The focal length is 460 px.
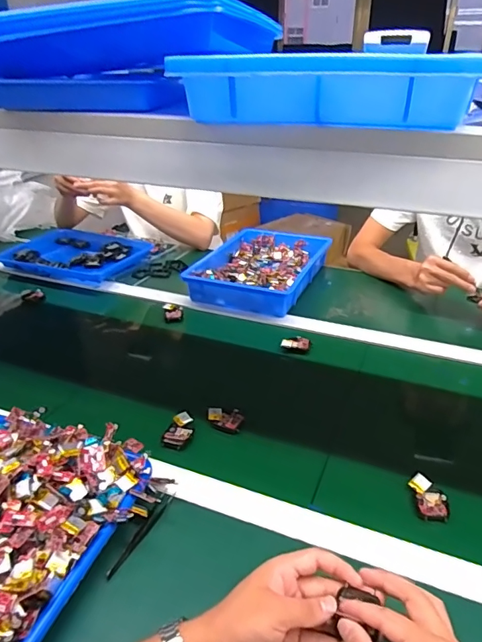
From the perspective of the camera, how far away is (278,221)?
269.9cm

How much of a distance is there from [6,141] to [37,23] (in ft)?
0.458

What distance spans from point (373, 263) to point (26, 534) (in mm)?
864

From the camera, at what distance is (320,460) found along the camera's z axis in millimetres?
600

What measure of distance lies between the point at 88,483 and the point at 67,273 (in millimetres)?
699

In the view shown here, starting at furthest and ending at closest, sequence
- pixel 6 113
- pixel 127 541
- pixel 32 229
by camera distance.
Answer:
pixel 32 229
pixel 127 541
pixel 6 113

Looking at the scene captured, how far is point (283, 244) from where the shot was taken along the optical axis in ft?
3.835

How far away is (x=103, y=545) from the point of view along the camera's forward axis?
1.546 feet

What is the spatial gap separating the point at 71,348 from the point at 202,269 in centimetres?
60.3

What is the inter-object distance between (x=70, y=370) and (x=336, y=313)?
881 mm

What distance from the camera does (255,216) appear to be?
272.1 centimetres

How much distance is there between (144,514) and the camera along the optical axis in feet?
1.684

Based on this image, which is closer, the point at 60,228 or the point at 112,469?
the point at 112,469

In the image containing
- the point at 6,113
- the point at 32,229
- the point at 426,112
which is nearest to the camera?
the point at 426,112

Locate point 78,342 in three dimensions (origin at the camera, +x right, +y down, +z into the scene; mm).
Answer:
(-490, 65, 1402)

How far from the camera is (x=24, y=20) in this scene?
0.351 metres

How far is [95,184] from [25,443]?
72.9 centimetres

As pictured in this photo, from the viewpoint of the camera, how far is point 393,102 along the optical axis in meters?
0.299

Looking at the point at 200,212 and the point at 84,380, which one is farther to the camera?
the point at 84,380

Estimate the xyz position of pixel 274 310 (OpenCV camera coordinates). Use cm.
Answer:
(6.7, -2.0, 90.4)

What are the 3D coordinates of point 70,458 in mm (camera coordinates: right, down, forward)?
(-189, 154, 514)

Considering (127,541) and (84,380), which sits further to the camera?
(84,380)

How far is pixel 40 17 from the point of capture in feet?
1.147
